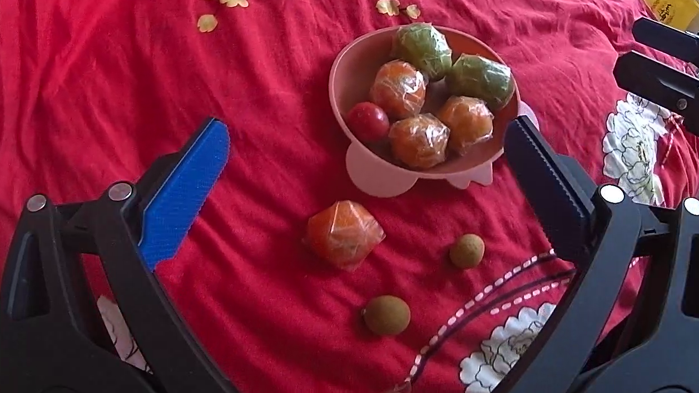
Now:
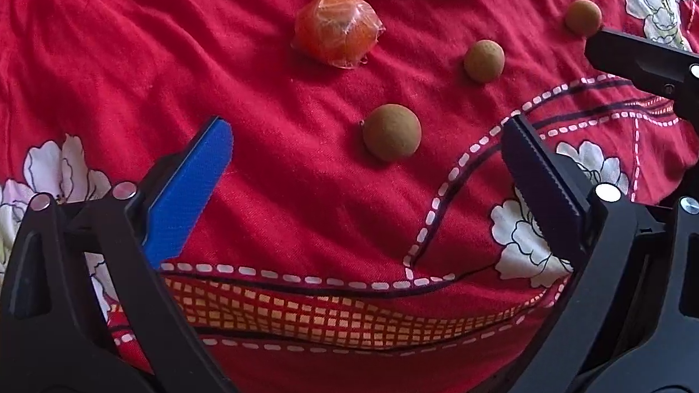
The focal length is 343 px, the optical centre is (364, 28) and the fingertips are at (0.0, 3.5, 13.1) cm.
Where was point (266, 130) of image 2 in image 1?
[289, 323]
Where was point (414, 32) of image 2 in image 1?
[409, 227]
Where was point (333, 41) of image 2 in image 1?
[343, 259]
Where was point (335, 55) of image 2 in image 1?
[343, 264]
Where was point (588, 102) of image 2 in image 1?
[553, 268]
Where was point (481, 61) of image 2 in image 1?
[464, 257]
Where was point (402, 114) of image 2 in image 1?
[396, 304]
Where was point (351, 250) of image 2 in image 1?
[353, 391]
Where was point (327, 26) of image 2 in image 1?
[339, 248]
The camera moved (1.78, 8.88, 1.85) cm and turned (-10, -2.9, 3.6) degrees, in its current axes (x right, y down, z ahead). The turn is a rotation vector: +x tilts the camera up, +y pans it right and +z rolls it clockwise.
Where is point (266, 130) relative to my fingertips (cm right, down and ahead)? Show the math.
Same point in image 1: (289, 323)
Lens distortion: too large to triangulate
Depth by eye ≈ 14.2 cm
Right of the camera ≈ -4.3 cm
Down from the camera ≈ 4.5 cm
From the fingertips = (right, down, depth) - fingertips = (-4.3, 4.5, 14.2) - (0.0, 3.5, 13.1) = (-4.3, 1.0, 1.1) cm
Between the fingers? maybe
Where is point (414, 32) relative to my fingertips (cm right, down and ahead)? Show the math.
Same point in image 1: (409, 227)
Lens distortion: too large to triangulate
Depth by eye ≈ 19.1 cm
Right of the camera = (x - centre x) × depth / focal length = (414 - 364) × 19.1 / 343 = 2.8 cm
Down from the camera = (y - centre y) × depth / focal length = (32 - 28) × 19.1 / 343 = 0.2 cm
From the fingertips = (right, down, depth) - fingertips = (2.8, 0.2, 19.1) - (0.0, 3.5, 13.1) = (2.8, -3.3, 6.0) cm
Between the fingers? no
